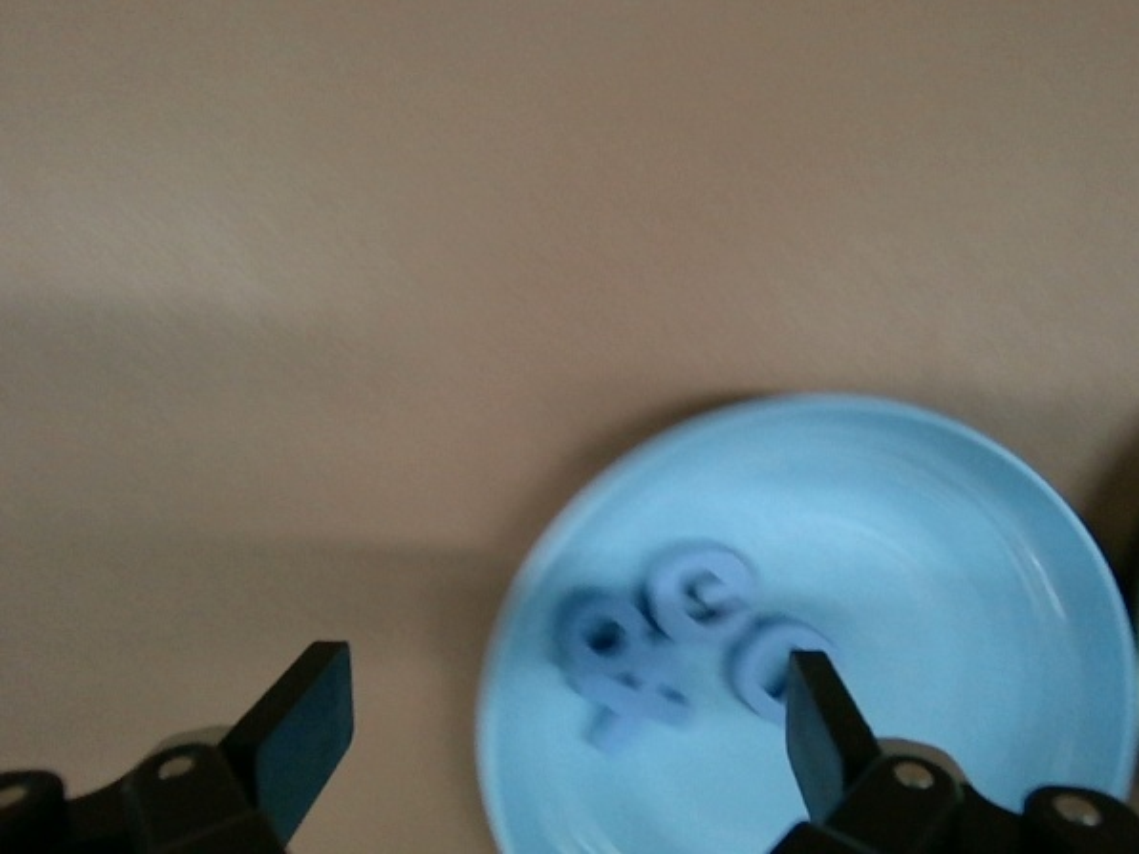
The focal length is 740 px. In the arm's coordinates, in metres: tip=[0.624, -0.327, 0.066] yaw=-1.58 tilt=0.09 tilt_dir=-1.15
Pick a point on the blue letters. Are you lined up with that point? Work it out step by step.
Blue letters: at (662, 612)
Where the gripper would land: (567, 602)
Error right in the picture: about 0.029 m
Error up in the picture: about -0.005 m
Picture right, in the arm's axes = (cos(yaw), sin(yaw)) = (cos(-1.58), sin(-1.58)) = (-0.009, -1.000)
Picture up, in the arm's axes = (-sin(yaw), cos(yaw)) = (1.000, -0.009)
Move = error right * picture right + error up * picture up = 0.029 * (-0.009, -1.000) + (-0.005) * (1.000, -0.009) = (-0.005, -0.029) m
New position = tip + move = (0.624, -0.327) + (-0.005, -0.029) = (0.619, -0.356) m
Distance to move = sqrt((-0.005)^2 + (-0.029)^2) = 0.029 m
Lined up (within 0.02 m)? 0.029 >= 0.02, so no
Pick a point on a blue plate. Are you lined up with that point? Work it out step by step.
Blue plate: at (994, 568)
Where the gripper would land: (567, 602)
Error right in the picture: about 0.134 m
Error up in the picture: about 0.005 m
Picture right, in the arm's axes = (cos(yaw), sin(yaw)) = (cos(-1.58), sin(-1.58)) = (-0.009, -1.000)
Picture up, in the arm's axes = (-sin(yaw), cos(yaw)) = (1.000, -0.009)
Move = error right * picture right + error up * picture up = 0.134 * (-0.009, -1.000) + 0.005 * (1.000, -0.009) = (0.004, -0.134) m
New position = tip + move = (0.624, -0.327) + (0.004, -0.134) = (0.628, -0.461) m
Distance to move = sqrt(0.004^2 + (-0.134)^2) = 0.134 m
Lined up (within 0.02 m)? 0.134 >= 0.02, so no
